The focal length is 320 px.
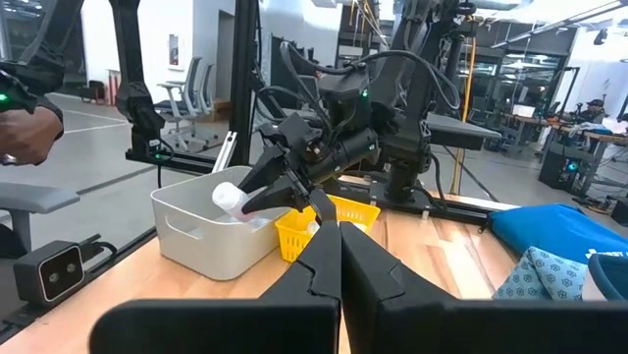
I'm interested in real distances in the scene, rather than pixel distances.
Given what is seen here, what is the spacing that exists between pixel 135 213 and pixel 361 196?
1.967m

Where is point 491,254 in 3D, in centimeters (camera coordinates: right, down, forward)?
(30.0, 12.5, 52.5)

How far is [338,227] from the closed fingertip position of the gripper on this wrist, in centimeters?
1.0

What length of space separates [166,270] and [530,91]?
17.783ft

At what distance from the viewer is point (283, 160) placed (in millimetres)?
429

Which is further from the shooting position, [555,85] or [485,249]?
[555,85]

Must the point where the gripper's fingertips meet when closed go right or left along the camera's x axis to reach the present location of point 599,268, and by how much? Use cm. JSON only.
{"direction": "right", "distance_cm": 20.9}

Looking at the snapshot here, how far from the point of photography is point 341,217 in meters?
0.530

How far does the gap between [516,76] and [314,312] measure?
5510 millimetres

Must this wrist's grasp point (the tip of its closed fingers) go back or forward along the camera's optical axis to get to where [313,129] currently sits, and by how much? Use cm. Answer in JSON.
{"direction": "forward", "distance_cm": 29.2}

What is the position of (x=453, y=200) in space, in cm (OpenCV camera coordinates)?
(32.4, 4.8, 71.9)

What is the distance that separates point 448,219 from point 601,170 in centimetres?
422.1

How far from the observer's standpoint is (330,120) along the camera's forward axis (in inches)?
15.82

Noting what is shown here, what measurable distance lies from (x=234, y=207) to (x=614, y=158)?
15.267 ft

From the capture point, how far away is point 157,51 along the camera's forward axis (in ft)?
13.962

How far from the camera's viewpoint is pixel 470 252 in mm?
524

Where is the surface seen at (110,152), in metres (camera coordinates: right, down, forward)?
(-2.073, -0.269, 3.248)

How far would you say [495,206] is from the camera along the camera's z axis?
703 mm

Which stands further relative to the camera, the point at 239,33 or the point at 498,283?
the point at 239,33

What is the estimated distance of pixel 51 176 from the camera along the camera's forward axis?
8.279ft

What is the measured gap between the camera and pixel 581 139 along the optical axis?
3627mm

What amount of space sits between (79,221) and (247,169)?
1.939 m

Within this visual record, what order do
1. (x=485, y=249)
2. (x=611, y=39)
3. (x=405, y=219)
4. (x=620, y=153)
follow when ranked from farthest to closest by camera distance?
1. (x=611, y=39)
2. (x=620, y=153)
3. (x=405, y=219)
4. (x=485, y=249)

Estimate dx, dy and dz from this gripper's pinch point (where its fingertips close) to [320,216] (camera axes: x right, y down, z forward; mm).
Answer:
(0, 27, 273)

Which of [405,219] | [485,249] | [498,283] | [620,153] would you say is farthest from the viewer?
[620,153]

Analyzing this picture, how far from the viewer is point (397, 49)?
469 mm
